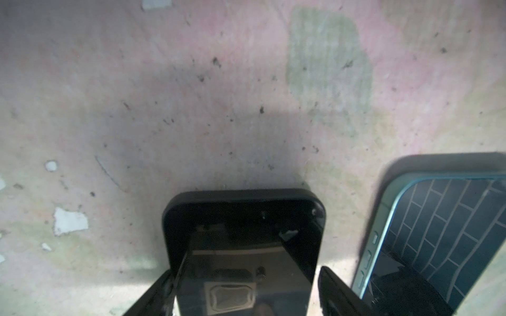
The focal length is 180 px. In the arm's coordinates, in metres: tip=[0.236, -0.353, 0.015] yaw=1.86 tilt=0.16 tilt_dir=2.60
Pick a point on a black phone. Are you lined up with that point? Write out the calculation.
Black phone: pixel (243, 240)
Where the gripper would land: (247, 269)
Gap right in the image ≈ -0.003 m
Gap up in the image ≈ 0.025 m
Image right, in the arm's axes = (cos(yaw), sin(yaw)) = (cos(1.86), sin(1.86)) = (-0.285, 0.958)
Image up, in the arm's axes = (-sin(yaw), cos(yaw)) = (-0.958, -0.285)
Move = gap right · image right + gap up · image up = -0.003 · (-0.285, 0.958) + 0.025 · (-0.958, -0.285) = (-0.023, -0.010) m
New position = tip + move = (0.236, -0.353) + (-0.023, -0.010) = (0.213, -0.363) m
Distance to move = √((-0.023)² + (-0.010)²) = 0.025 m
Lined up (within 0.02 m)? 0.025 ≥ 0.02, so no
